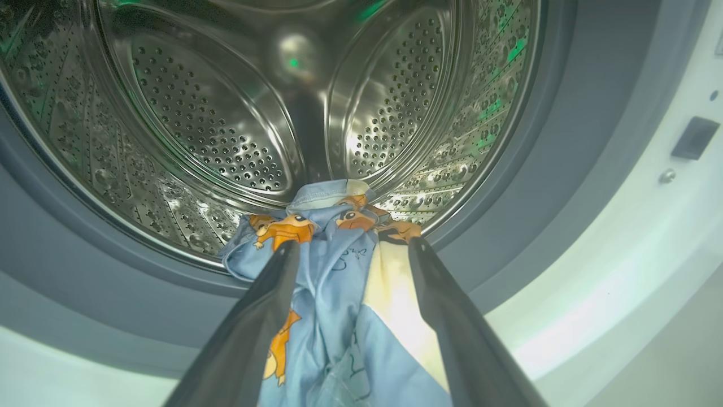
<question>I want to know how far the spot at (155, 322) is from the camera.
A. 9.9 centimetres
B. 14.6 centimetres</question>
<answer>B. 14.6 centimetres</answer>
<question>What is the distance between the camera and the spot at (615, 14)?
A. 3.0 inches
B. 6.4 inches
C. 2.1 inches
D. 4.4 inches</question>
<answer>D. 4.4 inches</answer>
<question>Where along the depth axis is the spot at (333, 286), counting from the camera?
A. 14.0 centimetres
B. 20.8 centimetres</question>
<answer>A. 14.0 centimetres</answer>
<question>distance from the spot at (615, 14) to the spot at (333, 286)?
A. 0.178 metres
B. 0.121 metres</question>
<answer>A. 0.178 metres</answer>
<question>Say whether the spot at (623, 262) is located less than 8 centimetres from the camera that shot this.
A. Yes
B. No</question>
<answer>B. No</answer>
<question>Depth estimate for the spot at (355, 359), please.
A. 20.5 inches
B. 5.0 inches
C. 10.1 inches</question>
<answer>B. 5.0 inches</answer>
